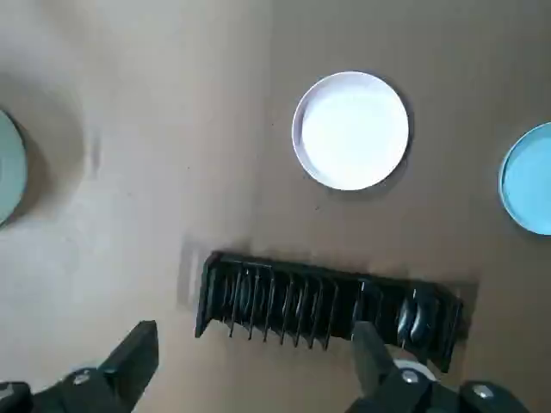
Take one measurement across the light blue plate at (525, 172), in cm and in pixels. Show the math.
Physical size ≈ 15.5 cm
Endpoints: (524, 134), (524, 227)
Size in pixels = 227 - 134 = 93 px
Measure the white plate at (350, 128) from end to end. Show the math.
Physical size ≈ 19.0 cm
Endpoints: (350, 71), (350, 189)
Size in pixels = 189 - 71 = 118 px
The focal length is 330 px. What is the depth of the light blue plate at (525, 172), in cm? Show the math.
Distance = focal length × physical size / size in pixels = 330 × 15.5 / 93 = 55.0 cm
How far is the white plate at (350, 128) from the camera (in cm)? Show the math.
Distance = focal length × physical size / size in pixels = 330 × 19.0 / 118 = 53.1 cm
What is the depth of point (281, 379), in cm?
59.8
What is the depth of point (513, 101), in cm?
54.1
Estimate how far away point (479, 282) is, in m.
0.573
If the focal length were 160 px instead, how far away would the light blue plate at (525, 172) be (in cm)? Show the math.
Distance = focal length × physical size / size in pixels = 160 × 15.5 / 93 = 26.7 cm
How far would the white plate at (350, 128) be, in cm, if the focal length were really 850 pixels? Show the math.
Distance = focal length × physical size / size in pixels = 850 × 19.0 / 118 = 136.9 cm
